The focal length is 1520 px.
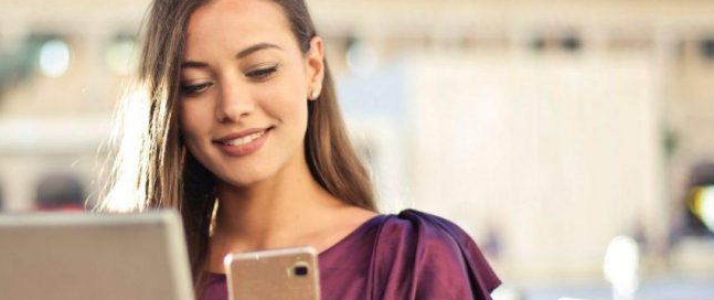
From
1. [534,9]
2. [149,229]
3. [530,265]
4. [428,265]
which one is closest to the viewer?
[149,229]

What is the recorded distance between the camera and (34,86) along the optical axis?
38125mm

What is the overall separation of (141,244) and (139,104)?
2.73 ft

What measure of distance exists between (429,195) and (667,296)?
12110mm

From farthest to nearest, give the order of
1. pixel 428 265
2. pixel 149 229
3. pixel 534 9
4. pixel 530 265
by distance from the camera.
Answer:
pixel 534 9 → pixel 530 265 → pixel 428 265 → pixel 149 229

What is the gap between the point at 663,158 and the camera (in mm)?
38850

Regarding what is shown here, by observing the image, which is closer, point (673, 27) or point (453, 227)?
point (453, 227)

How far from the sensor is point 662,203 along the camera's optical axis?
36.5 meters

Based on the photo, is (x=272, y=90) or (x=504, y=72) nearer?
(x=272, y=90)

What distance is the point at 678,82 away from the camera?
44.2m

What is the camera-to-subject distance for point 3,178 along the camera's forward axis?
119 feet

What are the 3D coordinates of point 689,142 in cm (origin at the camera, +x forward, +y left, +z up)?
(4468, -963, 20)

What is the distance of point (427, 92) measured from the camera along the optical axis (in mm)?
33844

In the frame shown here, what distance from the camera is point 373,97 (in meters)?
34.0

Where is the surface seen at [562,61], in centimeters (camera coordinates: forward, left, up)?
(3735, -498, 216)

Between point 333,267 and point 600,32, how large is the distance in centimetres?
4106

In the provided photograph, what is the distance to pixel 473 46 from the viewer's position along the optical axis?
132 ft

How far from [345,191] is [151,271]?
3.08 feet

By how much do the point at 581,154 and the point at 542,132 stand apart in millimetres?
1262

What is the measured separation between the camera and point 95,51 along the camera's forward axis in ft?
127

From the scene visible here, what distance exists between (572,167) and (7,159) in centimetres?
1353

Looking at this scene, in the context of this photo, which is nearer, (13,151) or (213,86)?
(213,86)

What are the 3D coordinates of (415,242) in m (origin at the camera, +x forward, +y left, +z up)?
(1.54, -0.06, -0.09)
